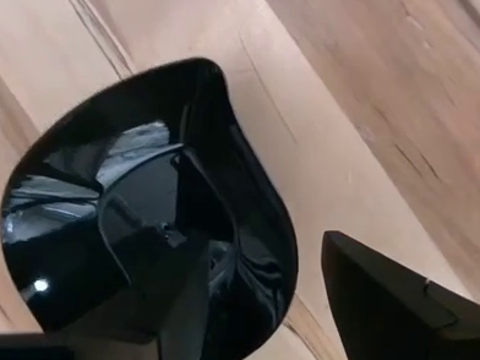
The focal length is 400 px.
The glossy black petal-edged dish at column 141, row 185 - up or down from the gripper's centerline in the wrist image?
up
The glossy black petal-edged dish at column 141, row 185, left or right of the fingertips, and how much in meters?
left 0.036
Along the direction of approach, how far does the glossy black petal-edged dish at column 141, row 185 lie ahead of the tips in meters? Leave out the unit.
0.007
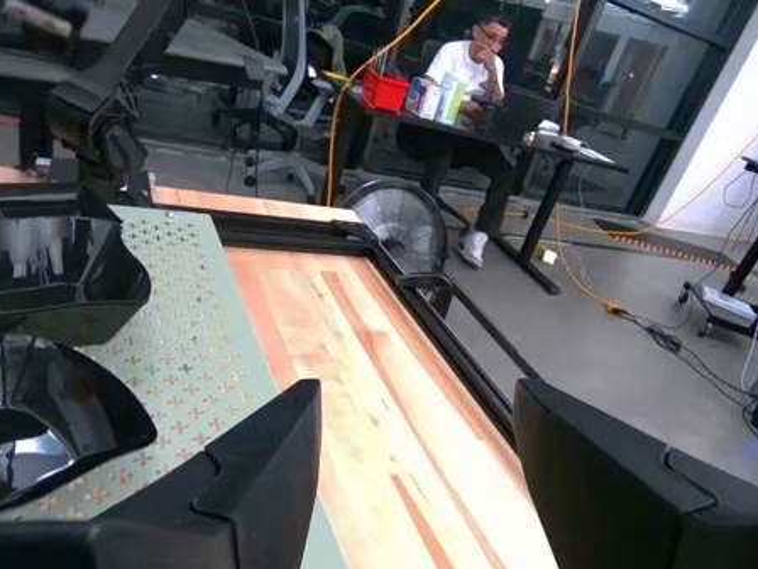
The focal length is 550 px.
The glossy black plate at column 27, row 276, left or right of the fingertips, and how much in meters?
left 0.190
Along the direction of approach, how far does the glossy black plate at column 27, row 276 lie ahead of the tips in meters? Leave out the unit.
0.172
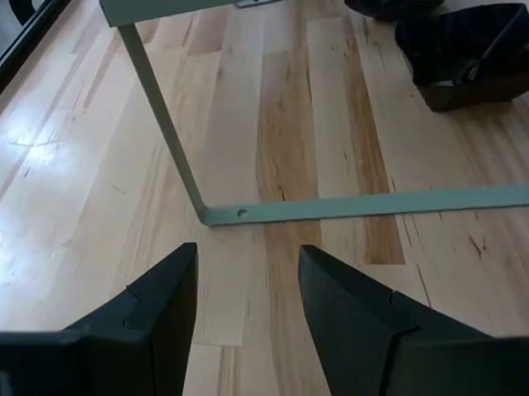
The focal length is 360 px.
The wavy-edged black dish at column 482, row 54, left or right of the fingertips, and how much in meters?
right 0.189
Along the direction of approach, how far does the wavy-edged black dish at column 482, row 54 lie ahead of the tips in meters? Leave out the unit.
0.197
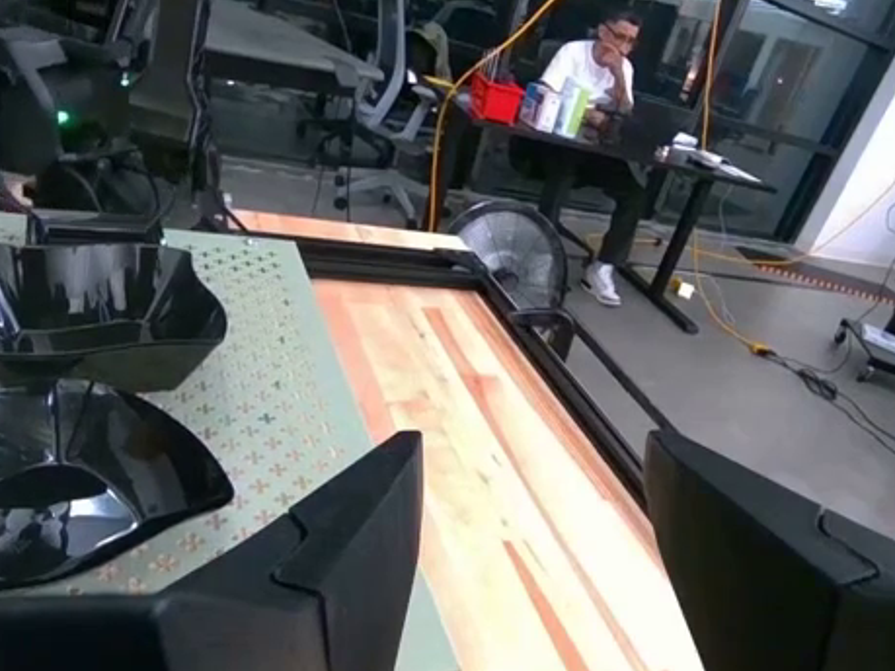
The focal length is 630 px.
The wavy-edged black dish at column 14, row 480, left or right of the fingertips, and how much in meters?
left 0.161
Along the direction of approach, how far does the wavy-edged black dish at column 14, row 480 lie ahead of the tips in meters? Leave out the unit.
0.076
